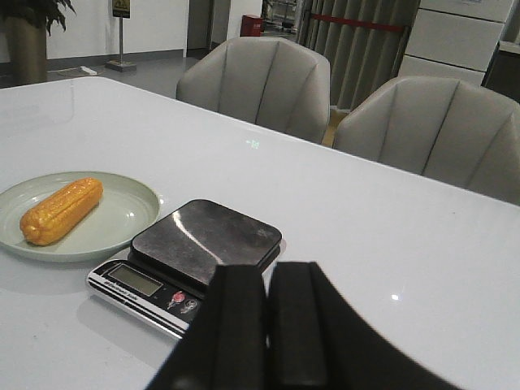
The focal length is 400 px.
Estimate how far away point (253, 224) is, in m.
0.50
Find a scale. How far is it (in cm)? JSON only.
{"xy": [161, 280], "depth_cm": 40.8}
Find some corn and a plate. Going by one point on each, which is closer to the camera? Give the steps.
Corn: pixel (58, 213), depth ≈ 45.5 cm
Plate: pixel (128, 206), depth ≈ 55.1 cm
Comparison: 45.5 < 55.1
Closer: corn
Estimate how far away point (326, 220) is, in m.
0.62
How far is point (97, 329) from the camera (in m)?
0.38
